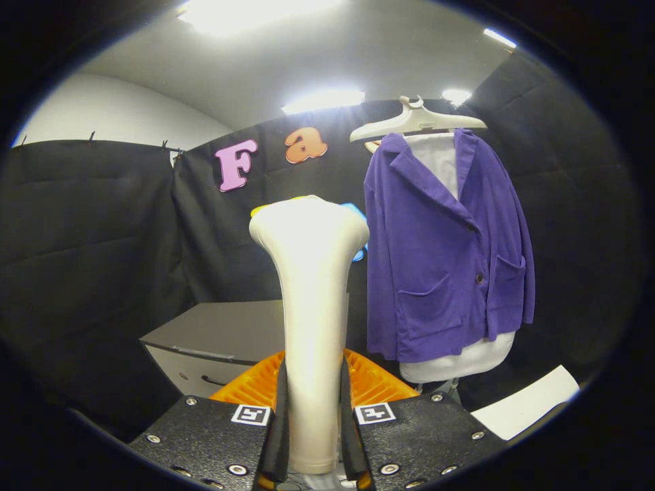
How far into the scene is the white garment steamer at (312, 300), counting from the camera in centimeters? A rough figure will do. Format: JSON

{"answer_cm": 12}

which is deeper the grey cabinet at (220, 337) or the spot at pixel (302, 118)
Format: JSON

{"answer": "spot at pixel (302, 118)"}

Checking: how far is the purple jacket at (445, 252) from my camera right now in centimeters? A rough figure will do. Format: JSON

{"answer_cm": 43}

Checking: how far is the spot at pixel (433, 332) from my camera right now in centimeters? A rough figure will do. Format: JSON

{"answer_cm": 43}

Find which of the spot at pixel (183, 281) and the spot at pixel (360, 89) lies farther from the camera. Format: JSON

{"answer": "spot at pixel (360, 89)"}

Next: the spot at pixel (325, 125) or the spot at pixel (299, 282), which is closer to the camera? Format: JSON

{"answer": "spot at pixel (299, 282)"}

